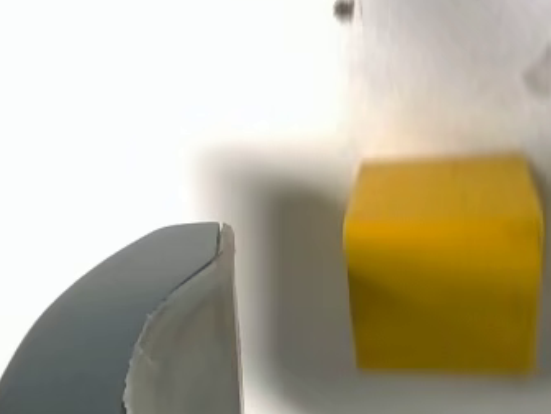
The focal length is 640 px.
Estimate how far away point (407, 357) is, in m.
0.152
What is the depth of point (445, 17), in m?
0.149
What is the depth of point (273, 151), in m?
0.178
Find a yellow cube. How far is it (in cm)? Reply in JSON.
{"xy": [445, 235], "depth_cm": 13.5}
